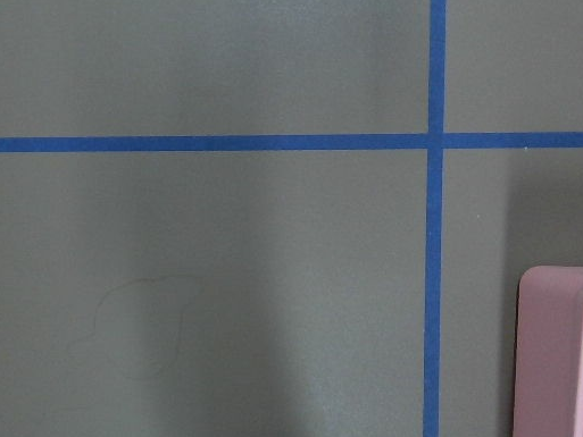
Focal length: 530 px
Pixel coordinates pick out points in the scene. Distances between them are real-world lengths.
(1) What is the Euclidean distance between the spot at pixel <78, 435> and the spot at pixel <49, 158>? Answer in a sentence.
Solution: The spot at pixel <78, 435> and the spot at pixel <49, 158> are 0.196 meters apart.
(2) how far the spot at pixel <118, 210> from the spot at pixel <577, 61>
Answer in a sentence.
Solution: The actual distance between the spot at pixel <118, 210> and the spot at pixel <577, 61> is close to 0.314 meters.
(3) I need the actual distance from the spot at pixel <458, 374> to the spot at pixel <466, 151>, not the on-screen one. Answer in a sentence.
Solution: The spot at pixel <458, 374> and the spot at pixel <466, 151> are 0.147 meters apart.
(4) Depth to the spot at pixel <118, 210>, please. Answer in a sentence.
Solution: The estimated depth of the spot at pixel <118, 210> from the camera is 0.355 meters.
(5) What's the camera's distance to the spot at pixel <78, 435>? Answer in a sentence.
Solution: The scene depth at the spot at pixel <78, 435> is 0.366 meters.
(6) depth of the spot at pixel <458, 374>
Answer in a sentence.
Solution: The picture puts the spot at pixel <458, 374> at a depth of 0.354 meters.
